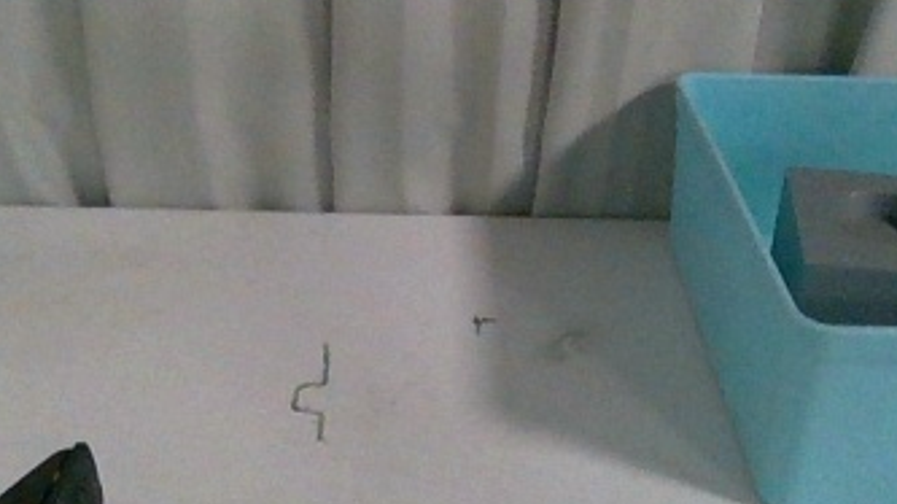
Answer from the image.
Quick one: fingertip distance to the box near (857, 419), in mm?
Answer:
Roughly 354mm
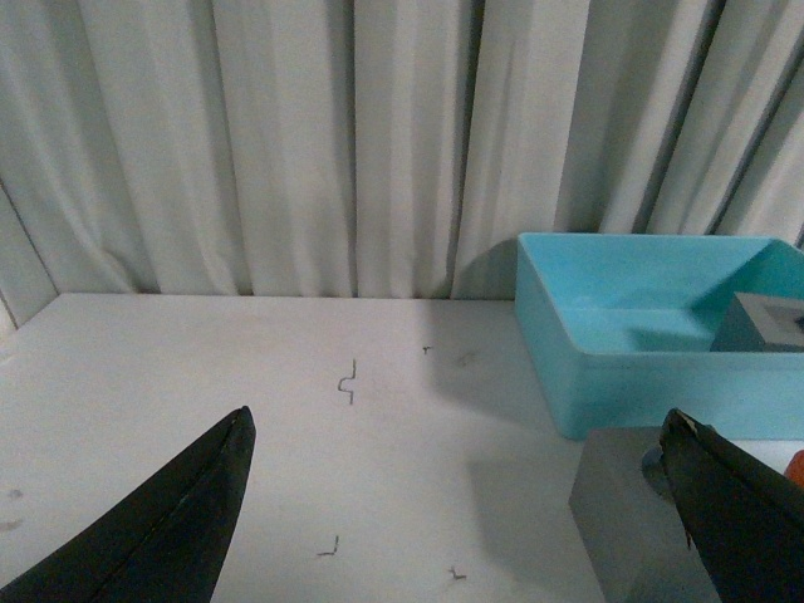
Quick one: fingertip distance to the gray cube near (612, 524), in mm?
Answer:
Roughly 273mm
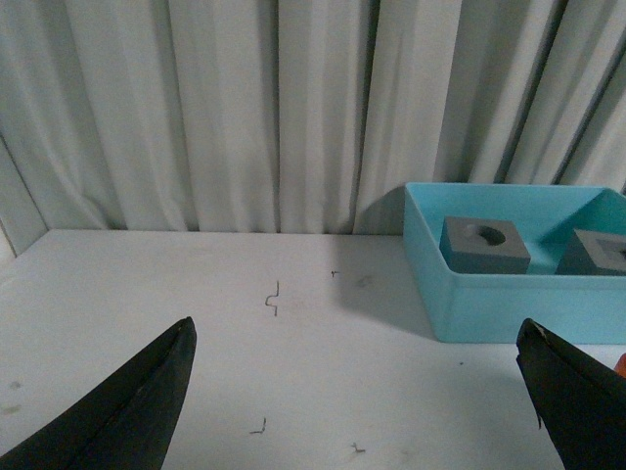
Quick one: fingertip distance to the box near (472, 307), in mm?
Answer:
Roughly 355mm
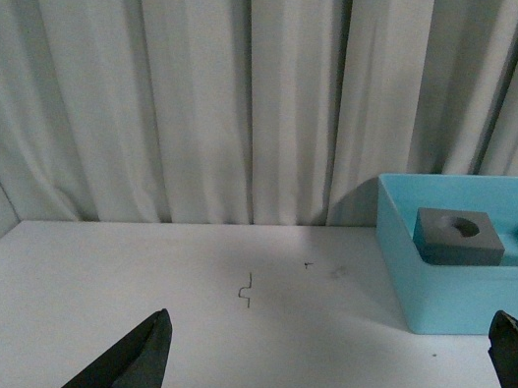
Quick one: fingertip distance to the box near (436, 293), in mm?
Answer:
Roughly 344mm
